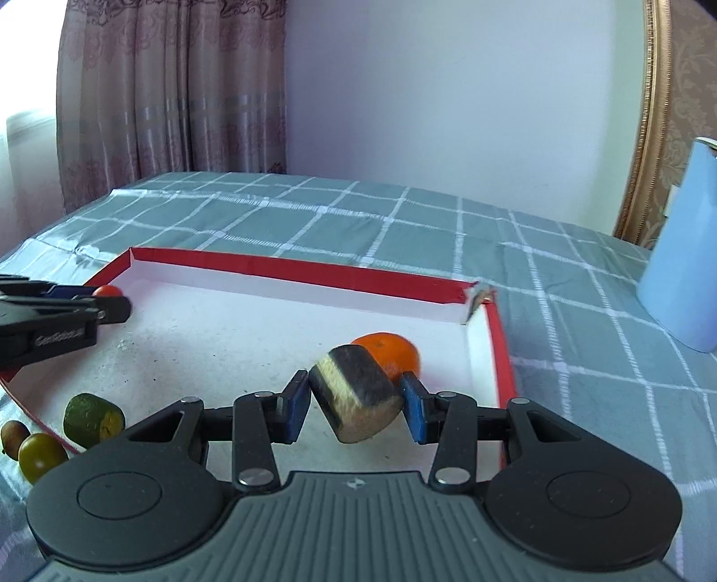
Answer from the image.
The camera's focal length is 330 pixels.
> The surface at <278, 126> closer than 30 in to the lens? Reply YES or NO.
NO.
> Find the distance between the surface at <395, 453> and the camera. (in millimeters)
168 mm.
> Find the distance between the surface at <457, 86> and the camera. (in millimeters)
856 mm.
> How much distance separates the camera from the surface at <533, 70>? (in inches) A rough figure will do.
28 in.
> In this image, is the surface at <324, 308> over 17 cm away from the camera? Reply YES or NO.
YES.
